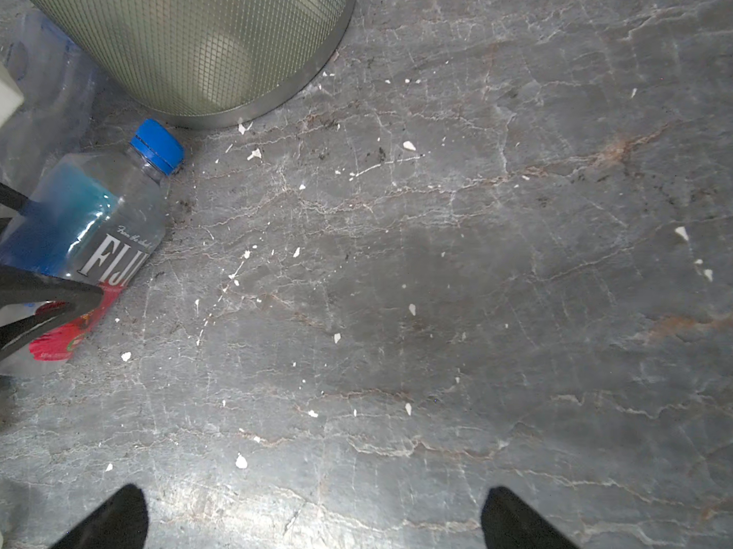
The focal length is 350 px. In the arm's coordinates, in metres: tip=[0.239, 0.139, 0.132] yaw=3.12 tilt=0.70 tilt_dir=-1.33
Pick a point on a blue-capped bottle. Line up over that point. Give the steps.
Blue-capped bottle: pixel (88, 229)
Spot straight below the gripper: (355, 433)
Error right in the picture ≈ -0.152 m
Error up in the picture ≈ 0.114 m
Picture right, in the arm's axes = (cos(yaw), sin(yaw)) = (cos(3.12), sin(3.12)) = (-1.000, 0.022)
Picture up, in the arm's axes = (-sin(yaw), cos(yaw)) = (-0.022, -1.000)
Move = error right · picture right + error up · picture up = -0.152 · (-1.000, 0.022) + 0.114 · (-0.022, -1.000) = (0.149, -0.117) m
Goal = tip + move = (0.239, 0.139) + (0.149, -0.117) = (0.388, 0.022) m
Length of the move = √(0.149² + (-0.117)²) = 0.189 m
Lined up before the move (within 0.02 m)? 0.189 ≥ 0.02, so no
